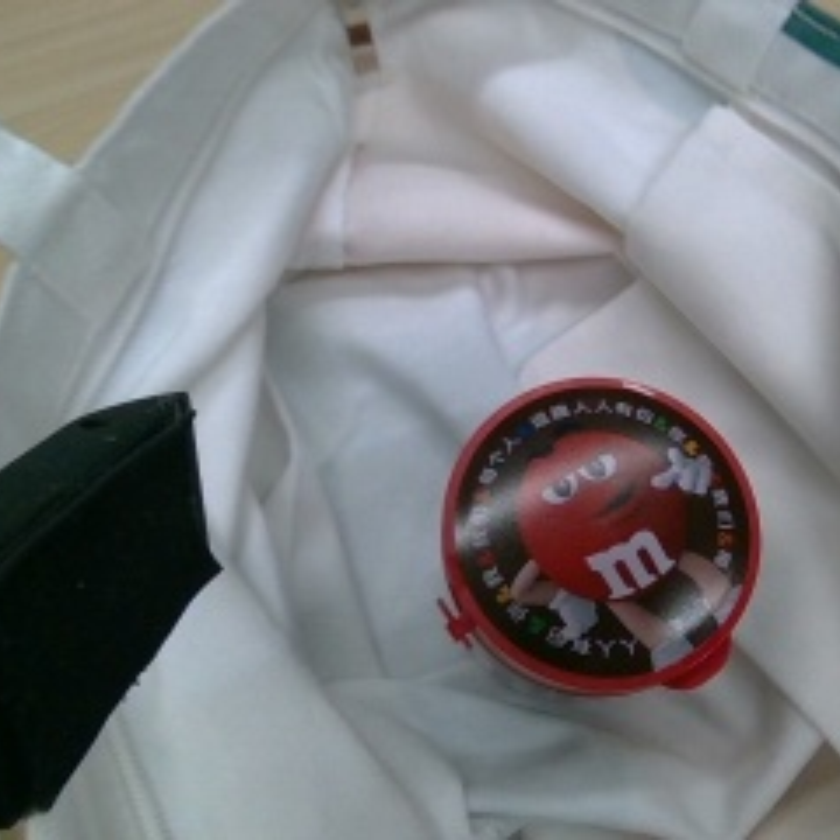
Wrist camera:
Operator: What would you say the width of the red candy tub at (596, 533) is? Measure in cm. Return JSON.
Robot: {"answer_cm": 6.3}
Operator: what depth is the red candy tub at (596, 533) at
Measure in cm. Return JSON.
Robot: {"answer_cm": 14.8}
